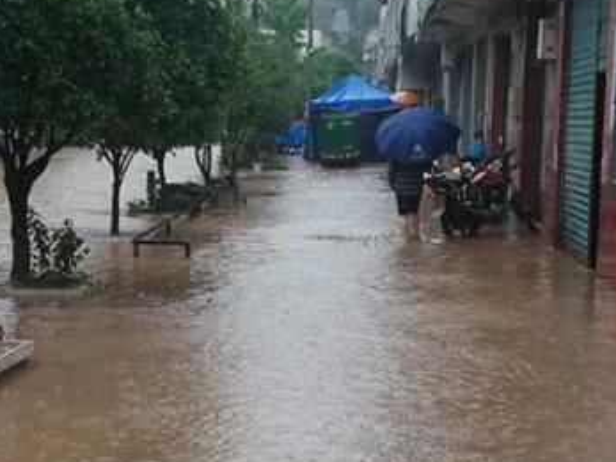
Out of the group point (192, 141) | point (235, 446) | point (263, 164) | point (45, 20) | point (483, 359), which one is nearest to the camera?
point (235, 446)

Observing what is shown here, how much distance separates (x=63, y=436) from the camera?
22.1 ft

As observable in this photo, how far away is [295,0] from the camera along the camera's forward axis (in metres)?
63.1

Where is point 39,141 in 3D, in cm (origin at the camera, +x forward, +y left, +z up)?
(1180, 265, 89)

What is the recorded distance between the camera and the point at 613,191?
42.2 feet

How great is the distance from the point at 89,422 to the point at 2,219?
44.9ft

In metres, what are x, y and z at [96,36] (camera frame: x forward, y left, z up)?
(10.94, 1.93, 1.78)

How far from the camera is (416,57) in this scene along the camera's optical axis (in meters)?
46.9

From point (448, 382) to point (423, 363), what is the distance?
2.09ft

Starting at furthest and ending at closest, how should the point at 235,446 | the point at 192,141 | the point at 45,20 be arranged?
the point at 192,141, the point at 45,20, the point at 235,446

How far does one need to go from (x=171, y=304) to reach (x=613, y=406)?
4.93 m

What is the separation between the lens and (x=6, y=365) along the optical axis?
8.28 m

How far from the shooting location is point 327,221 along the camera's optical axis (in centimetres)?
2060

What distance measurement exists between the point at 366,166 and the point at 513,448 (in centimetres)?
3492

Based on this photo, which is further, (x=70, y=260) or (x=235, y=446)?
(x=70, y=260)

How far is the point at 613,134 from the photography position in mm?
12201

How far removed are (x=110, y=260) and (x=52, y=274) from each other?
2.42 metres

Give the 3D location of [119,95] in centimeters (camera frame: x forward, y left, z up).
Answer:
(1161, 182, 131)

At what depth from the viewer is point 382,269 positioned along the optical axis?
14.2 m

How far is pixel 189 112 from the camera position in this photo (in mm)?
13868

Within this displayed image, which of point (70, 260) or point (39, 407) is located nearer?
point (39, 407)

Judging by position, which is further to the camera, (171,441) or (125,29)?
(125,29)

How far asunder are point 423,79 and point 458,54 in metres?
16.6
